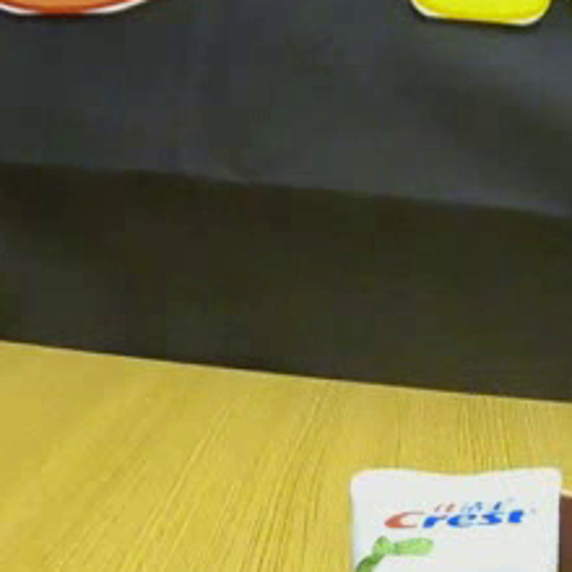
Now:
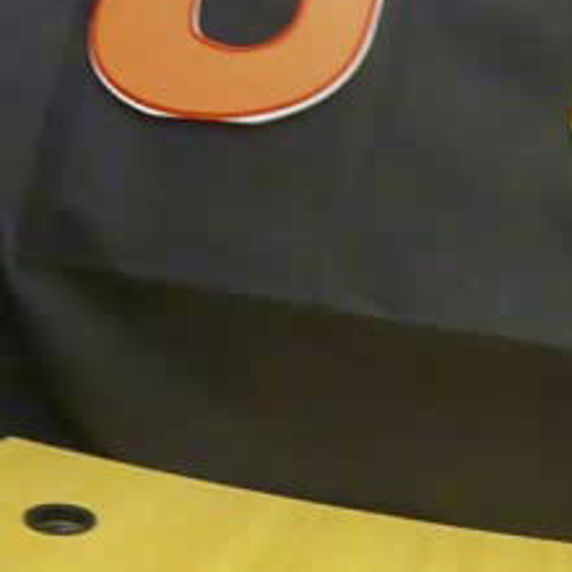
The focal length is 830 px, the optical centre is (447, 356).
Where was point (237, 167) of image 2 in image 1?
[96, 53]
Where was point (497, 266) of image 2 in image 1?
[340, 130]
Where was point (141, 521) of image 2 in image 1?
[20, 390]
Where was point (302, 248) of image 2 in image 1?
[158, 124]
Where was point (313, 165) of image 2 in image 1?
[166, 46]
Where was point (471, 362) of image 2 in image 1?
[320, 221]
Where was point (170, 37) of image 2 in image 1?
out of view
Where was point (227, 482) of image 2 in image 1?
[103, 352]
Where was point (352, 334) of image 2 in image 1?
[207, 201]
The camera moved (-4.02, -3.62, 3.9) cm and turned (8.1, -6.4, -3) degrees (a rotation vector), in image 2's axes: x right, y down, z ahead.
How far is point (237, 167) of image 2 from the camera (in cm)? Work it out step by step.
Match in image 1: (96, 53)
Lens distortion: too large to triangulate
Depth by eye ≈ 60.0 cm
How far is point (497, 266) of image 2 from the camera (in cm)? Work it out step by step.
Match in image 1: (340, 130)
Lens distortion: too large to triangulate
Depth by eye ≈ 59.4 cm
